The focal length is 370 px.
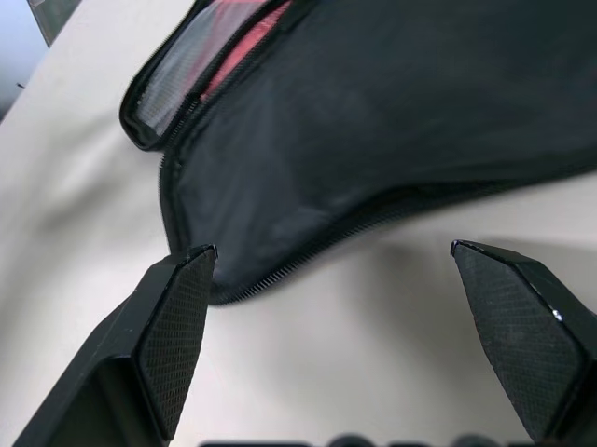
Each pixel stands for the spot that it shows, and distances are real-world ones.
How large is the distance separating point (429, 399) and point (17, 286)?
292mm

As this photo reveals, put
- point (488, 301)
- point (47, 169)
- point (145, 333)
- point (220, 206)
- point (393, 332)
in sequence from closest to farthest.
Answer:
point (145, 333), point (488, 301), point (393, 332), point (220, 206), point (47, 169)

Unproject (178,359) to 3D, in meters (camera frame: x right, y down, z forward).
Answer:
(-0.023, 0.028, 0.074)

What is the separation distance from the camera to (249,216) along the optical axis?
0.17 metres

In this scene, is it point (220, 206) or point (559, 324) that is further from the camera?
point (220, 206)

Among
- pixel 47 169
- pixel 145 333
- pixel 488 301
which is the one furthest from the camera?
pixel 47 169

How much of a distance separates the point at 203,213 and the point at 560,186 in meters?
0.16

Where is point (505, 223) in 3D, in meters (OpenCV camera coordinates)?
(0.065, 0.000, 0.112)

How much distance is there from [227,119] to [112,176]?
10.5 centimetres

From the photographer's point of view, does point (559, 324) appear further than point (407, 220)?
No

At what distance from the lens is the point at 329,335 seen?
0.13 m

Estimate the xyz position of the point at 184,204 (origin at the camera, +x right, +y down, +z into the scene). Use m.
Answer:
(-0.063, -0.011, 0.211)

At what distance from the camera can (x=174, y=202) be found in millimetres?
215

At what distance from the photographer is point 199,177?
0.701 ft

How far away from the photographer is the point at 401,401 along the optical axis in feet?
0.34

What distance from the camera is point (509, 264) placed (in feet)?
0.26

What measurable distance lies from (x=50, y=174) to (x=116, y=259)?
0.15m

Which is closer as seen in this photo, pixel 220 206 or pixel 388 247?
pixel 388 247

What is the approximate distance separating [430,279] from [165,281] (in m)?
0.08

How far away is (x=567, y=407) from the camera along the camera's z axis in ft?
0.20

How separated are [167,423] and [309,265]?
8.3 cm

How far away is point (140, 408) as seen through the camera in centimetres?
6.4

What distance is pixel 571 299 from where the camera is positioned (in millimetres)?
68
